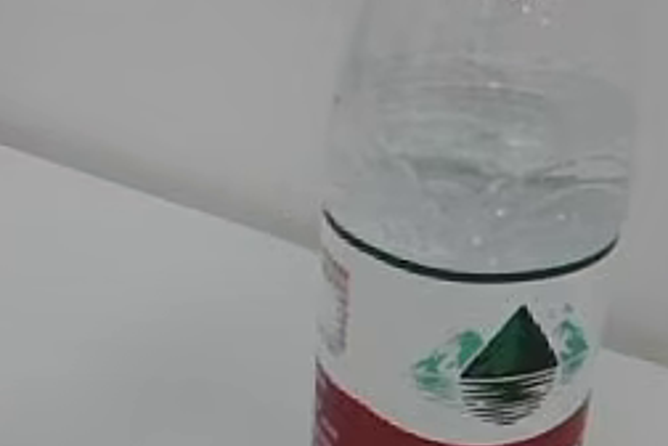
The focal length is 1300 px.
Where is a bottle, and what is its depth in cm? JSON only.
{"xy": [470, 250], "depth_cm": 25.0}
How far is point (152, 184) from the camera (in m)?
0.575
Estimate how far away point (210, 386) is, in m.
0.434
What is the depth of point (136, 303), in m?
0.477
